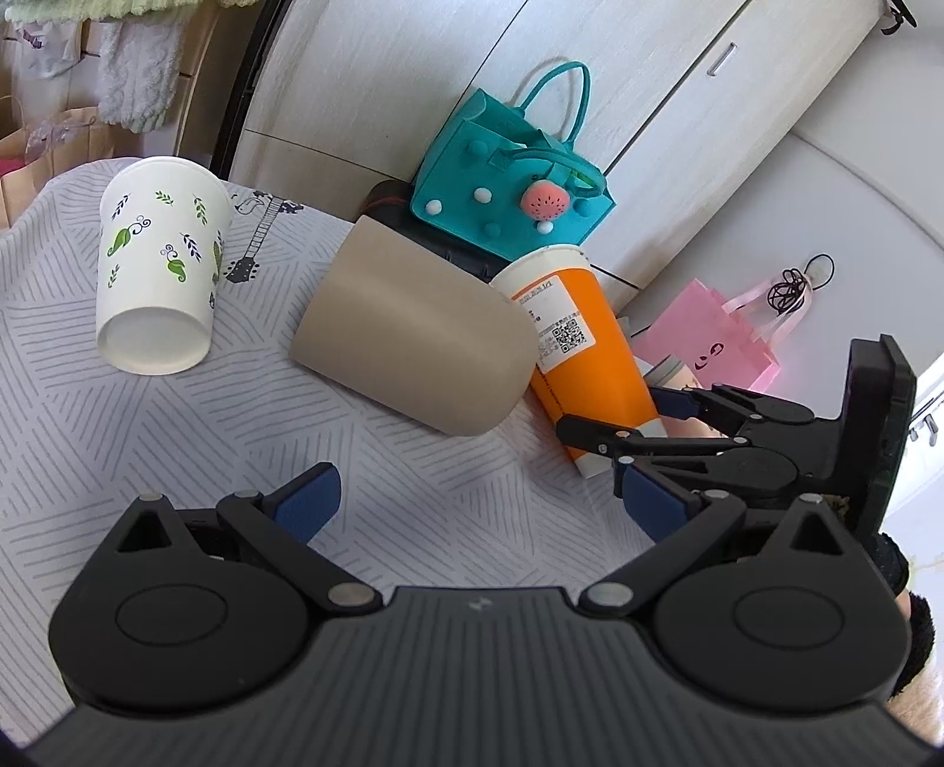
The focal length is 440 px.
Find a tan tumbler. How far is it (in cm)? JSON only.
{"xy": [413, 341], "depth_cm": 17.9}
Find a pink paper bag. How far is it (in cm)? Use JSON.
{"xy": [714, 330], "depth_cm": 83.2}
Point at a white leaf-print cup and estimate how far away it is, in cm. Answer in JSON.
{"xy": [160, 277], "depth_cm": 12.7}
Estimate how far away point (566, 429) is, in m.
0.237
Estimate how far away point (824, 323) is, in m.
0.665
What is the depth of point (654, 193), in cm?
89.3
